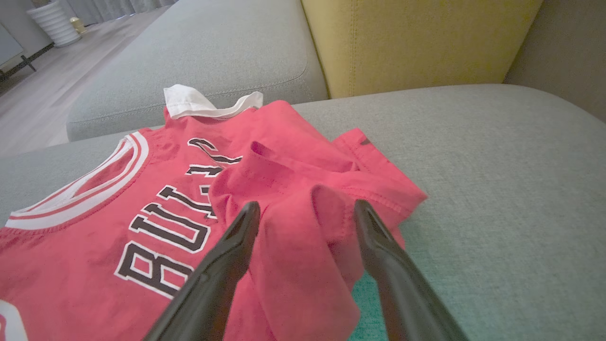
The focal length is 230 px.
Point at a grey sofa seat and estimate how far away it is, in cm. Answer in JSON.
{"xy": [230, 48], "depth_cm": 49.0}
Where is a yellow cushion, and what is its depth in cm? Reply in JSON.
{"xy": [396, 44], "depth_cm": 33.9}
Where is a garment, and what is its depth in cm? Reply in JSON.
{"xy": [104, 247], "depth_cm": 16.6}
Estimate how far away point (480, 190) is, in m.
0.181
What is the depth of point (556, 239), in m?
0.150
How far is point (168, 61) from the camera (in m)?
0.487
